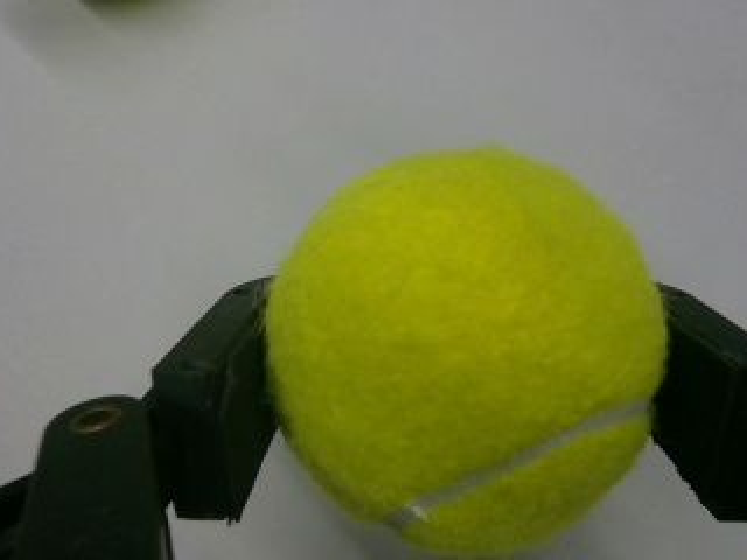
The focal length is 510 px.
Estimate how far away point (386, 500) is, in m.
0.071
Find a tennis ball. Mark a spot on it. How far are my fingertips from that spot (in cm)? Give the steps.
Where the fingertips would meet: pixel (449, 318), depth ≈ 11.2 cm
Tennis ball: pixel (468, 316), depth ≈ 6.8 cm
Forward = object depth - fingertip depth = 6.8 - 11.2 = -4.4 cm
Right of the fingertips ≈ -0.1 cm
Down from the fingertips ≈ -0.4 cm
Total distance = √(forward² + right² + down²) = √((-4.4)² + (-0.1)² + (-0.4)²) = 4.4 cm
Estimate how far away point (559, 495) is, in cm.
7.0
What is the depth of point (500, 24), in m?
0.192
